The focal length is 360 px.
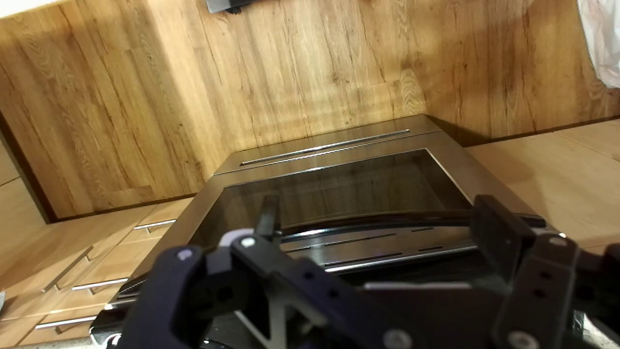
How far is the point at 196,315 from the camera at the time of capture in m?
0.10

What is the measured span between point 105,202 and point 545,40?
70.19 inches

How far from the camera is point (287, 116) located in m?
1.34

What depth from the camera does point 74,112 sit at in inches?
54.46

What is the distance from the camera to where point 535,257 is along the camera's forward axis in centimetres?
10.2

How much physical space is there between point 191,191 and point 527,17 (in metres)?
1.38

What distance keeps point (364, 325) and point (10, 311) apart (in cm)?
116.7

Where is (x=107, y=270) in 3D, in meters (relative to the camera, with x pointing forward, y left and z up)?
(0.980, 0.565, -0.263)

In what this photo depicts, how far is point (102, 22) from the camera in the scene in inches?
49.56

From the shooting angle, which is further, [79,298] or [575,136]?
[575,136]

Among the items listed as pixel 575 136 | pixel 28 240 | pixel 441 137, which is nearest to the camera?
pixel 441 137

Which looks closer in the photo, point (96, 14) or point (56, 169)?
point (96, 14)

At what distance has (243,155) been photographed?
132.5cm

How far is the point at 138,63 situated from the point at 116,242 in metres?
0.64

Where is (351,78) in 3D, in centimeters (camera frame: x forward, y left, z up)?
(127.5, -14.2, 34.7)

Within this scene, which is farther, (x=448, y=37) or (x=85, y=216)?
(x=85, y=216)

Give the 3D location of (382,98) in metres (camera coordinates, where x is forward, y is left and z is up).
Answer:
(1.294, -0.256, 0.280)

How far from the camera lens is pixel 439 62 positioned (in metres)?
1.24

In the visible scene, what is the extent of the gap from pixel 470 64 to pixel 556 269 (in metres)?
1.30

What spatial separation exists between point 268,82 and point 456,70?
666 mm

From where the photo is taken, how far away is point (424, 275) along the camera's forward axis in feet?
1.76

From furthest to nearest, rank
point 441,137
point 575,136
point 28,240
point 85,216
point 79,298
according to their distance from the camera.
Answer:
point 85,216 > point 28,240 > point 575,136 > point 441,137 > point 79,298

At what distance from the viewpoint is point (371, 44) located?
4.030 feet
